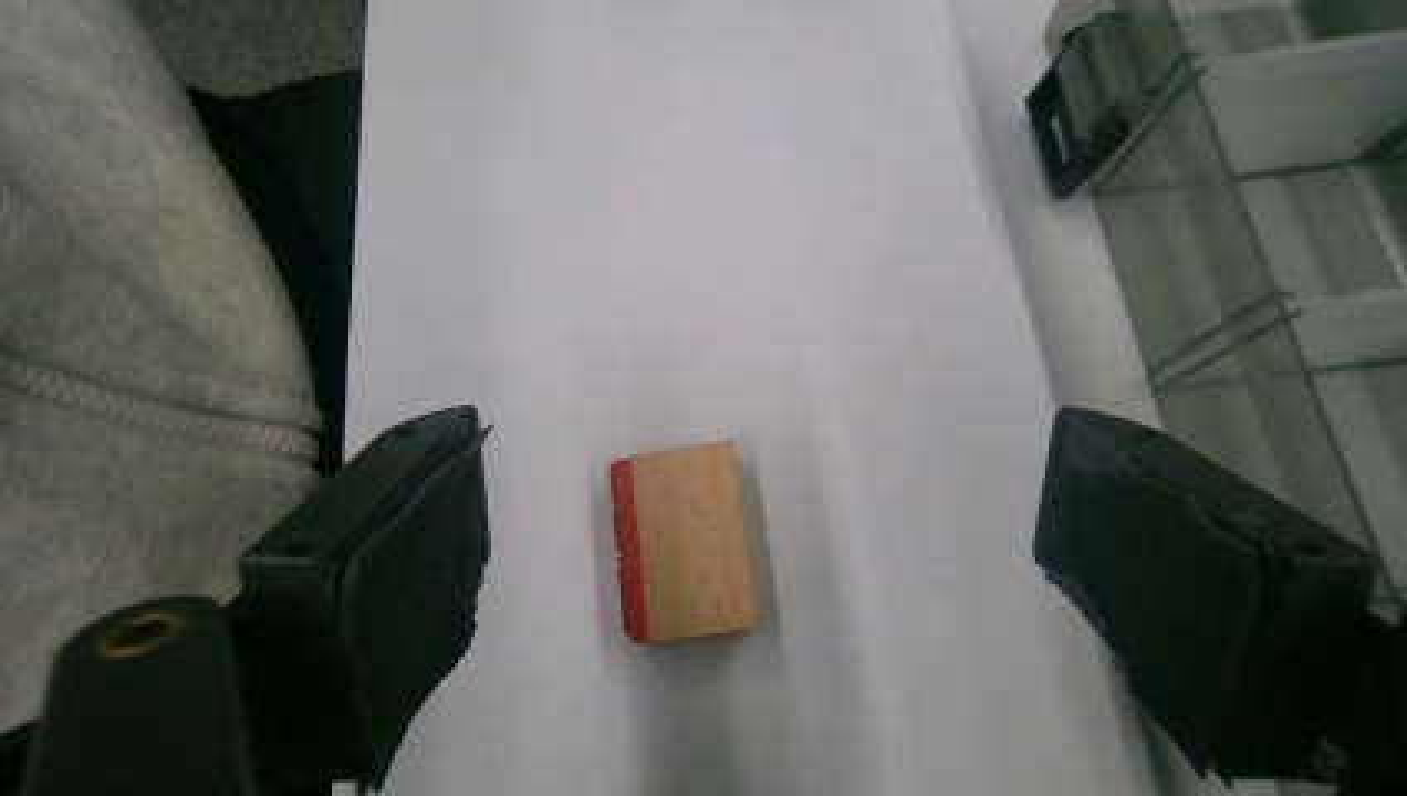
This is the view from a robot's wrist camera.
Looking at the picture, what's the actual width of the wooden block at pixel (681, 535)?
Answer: 2.4 cm
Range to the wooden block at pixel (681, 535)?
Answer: 13.4 cm
